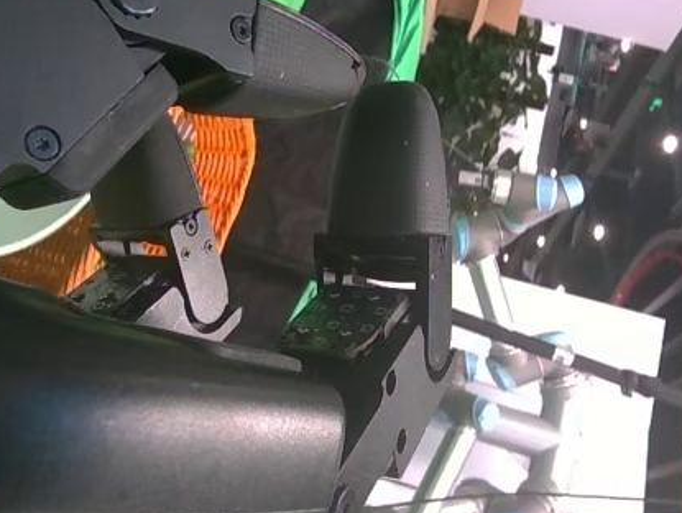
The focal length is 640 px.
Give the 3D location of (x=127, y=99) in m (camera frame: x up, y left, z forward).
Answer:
(0.019, 0.026, 0.078)

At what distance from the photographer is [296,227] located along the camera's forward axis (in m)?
1.034

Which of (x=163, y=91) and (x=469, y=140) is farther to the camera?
(x=469, y=140)

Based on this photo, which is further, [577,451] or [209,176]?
[577,451]

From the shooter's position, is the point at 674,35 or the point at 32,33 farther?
the point at 674,35

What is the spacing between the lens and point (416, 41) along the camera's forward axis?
4.374 feet

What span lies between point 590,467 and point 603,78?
4729 mm

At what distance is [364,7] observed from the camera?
1203 millimetres

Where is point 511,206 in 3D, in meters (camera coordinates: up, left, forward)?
(0.108, -0.368, 1.364)

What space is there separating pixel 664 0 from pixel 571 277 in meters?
3.461

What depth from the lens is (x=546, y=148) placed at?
5755 millimetres

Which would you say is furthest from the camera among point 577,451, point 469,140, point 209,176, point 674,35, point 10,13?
point 469,140

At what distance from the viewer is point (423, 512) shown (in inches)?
56.26

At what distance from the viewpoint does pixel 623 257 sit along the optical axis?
18.554 feet

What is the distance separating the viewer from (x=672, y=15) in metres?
2.631

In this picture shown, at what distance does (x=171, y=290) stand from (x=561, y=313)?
2.041m

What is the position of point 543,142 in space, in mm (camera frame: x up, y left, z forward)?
(1045, -1847, 5758)

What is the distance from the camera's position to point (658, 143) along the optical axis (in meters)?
5.639

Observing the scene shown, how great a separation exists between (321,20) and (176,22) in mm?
1185

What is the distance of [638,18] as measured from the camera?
2.687m

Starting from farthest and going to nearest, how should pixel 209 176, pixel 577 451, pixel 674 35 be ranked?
pixel 674 35 > pixel 577 451 > pixel 209 176

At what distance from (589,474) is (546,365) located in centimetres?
40.5

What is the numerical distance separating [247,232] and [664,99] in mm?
5721
